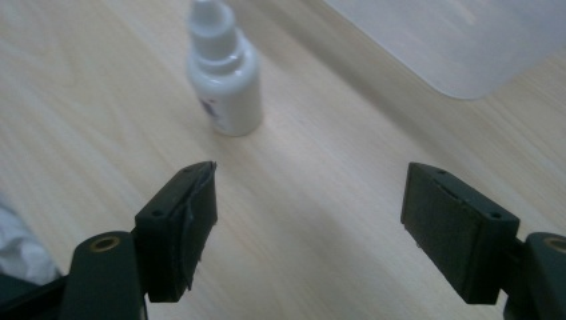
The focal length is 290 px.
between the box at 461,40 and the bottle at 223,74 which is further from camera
box

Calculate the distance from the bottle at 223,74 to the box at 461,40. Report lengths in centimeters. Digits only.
16.0

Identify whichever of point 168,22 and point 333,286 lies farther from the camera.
point 168,22

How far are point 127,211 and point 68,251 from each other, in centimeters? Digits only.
3.2

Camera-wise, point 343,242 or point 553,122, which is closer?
point 343,242

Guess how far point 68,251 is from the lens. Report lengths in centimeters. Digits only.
14.2

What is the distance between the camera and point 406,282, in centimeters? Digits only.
14.5

